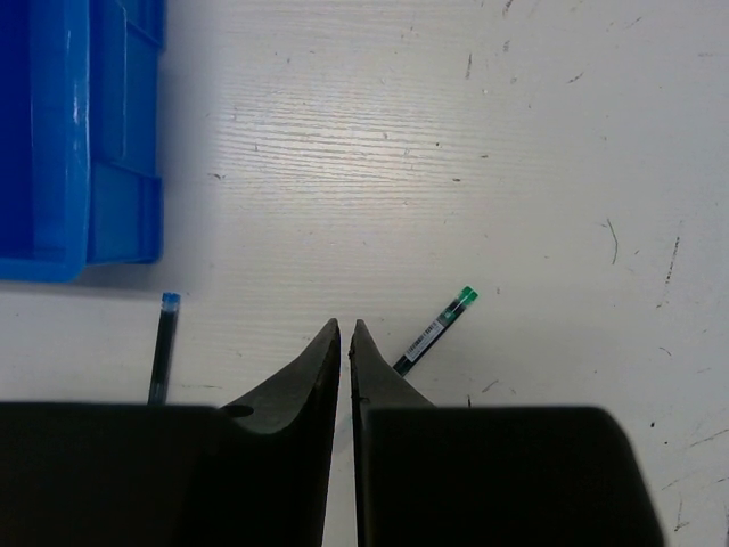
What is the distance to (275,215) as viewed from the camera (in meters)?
0.285

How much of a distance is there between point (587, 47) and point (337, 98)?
15.3 cm

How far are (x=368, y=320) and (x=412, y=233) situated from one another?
0.205 feet

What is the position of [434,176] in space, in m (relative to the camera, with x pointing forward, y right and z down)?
(0.277, 0.043, -0.065)

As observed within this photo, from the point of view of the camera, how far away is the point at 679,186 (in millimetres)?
269

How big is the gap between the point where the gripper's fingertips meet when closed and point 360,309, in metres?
0.138

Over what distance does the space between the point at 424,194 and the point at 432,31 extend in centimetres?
9.8

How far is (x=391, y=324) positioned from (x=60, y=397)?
9.17 inches

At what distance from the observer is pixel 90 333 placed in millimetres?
298

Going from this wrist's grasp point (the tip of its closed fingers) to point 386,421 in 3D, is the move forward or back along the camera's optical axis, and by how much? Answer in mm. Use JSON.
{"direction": "back", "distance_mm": 116}

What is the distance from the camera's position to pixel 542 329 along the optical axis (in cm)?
28.2

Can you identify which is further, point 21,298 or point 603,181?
point 21,298

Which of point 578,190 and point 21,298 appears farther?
point 21,298

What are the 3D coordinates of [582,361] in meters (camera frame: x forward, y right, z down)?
(0.282, 0.139, 0.052)

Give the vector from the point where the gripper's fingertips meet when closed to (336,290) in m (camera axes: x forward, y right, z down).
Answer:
(0.137, -0.012, -0.010)

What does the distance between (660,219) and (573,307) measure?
7.5 cm

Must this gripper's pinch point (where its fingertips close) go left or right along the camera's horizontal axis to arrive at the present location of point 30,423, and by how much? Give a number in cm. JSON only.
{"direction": "left", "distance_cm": 1.9}

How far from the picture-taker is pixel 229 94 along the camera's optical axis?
27.9 centimetres

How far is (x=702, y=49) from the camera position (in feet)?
0.858

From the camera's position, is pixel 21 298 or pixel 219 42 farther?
pixel 21 298

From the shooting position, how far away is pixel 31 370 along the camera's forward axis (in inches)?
11.93

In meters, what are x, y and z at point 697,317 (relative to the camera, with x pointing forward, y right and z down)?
(0.276, 0.208, 0.023)

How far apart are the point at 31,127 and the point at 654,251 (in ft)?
1.316

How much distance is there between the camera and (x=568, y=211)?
0.900 ft

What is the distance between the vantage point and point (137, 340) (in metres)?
0.297
